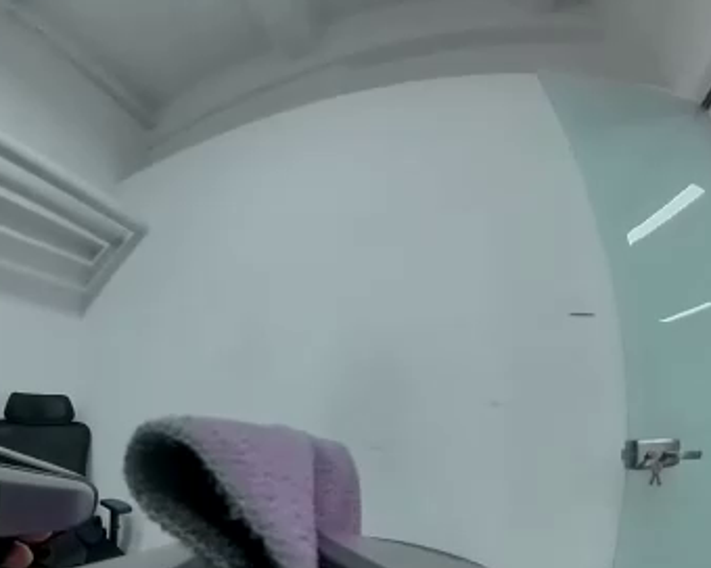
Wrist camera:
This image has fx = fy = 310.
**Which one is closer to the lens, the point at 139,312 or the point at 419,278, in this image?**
point at 419,278

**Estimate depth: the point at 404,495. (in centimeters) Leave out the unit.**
81.0

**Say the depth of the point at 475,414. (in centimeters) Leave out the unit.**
88.0

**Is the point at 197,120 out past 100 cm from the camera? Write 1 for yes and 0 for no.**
1

